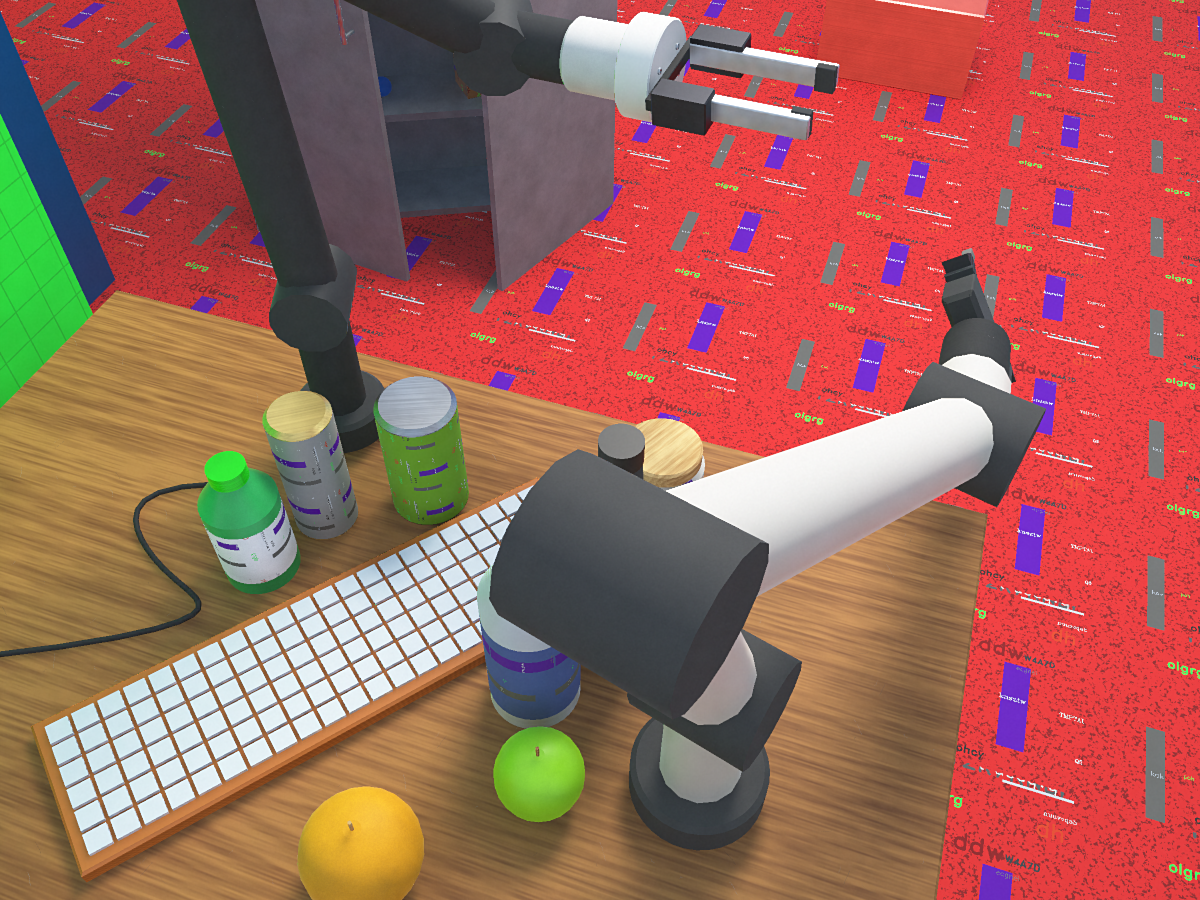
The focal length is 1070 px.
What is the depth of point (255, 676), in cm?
80.7
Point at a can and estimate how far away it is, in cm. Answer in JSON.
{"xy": [422, 449], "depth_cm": 84.4}
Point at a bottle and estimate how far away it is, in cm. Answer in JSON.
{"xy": [247, 525], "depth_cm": 81.1}
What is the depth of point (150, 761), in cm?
76.5
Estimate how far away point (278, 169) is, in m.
0.768
